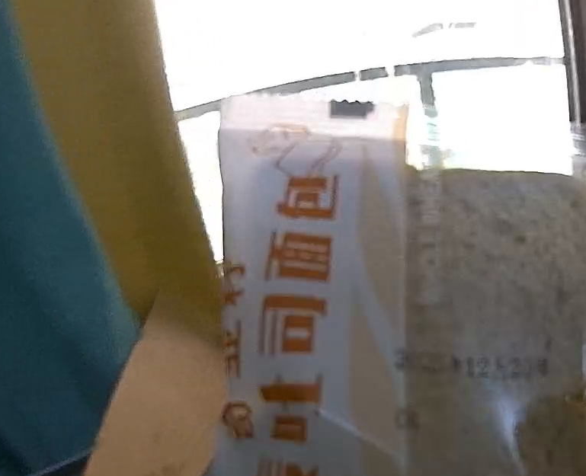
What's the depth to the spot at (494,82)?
Roughly 169.7 cm.
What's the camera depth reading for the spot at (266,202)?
About 9.2 cm from the camera.
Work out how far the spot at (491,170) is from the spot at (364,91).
About 171.8 cm, straight-line.
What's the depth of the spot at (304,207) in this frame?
I'd say 9.1 cm.
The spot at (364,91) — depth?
Around 170.9 cm.
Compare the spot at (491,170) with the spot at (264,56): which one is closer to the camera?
The closer one is the spot at (491,170).
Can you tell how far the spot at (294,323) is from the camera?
The depth is 8.4 cm.
